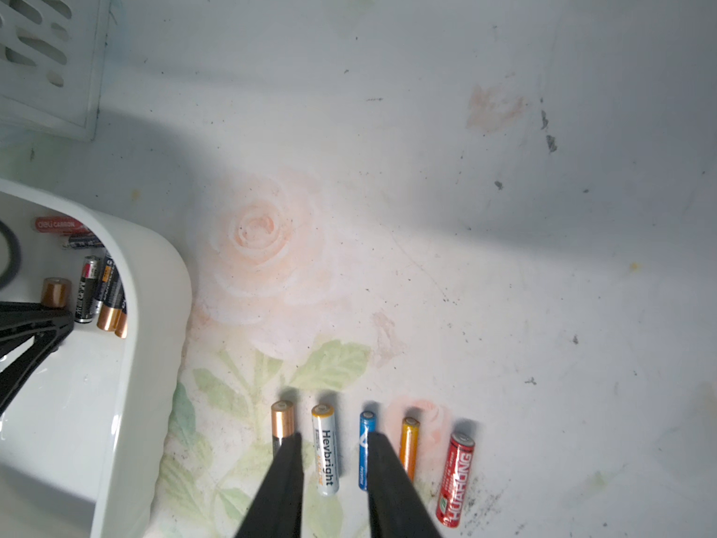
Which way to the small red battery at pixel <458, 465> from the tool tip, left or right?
Right
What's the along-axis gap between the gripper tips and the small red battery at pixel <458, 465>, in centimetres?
5.1 centimetres
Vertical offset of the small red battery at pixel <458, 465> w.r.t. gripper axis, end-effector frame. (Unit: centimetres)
8.7 centimetres down
